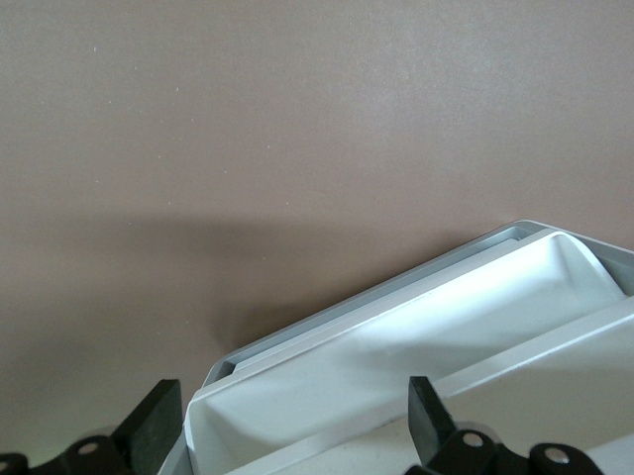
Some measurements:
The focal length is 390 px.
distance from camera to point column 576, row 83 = 281 millimetres
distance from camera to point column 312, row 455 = 177 millimetres
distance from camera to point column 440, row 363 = 235 millimetres
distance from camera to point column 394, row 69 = 281 millimetres
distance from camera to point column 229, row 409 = 249 millimetres
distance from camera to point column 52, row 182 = 304 millimetres
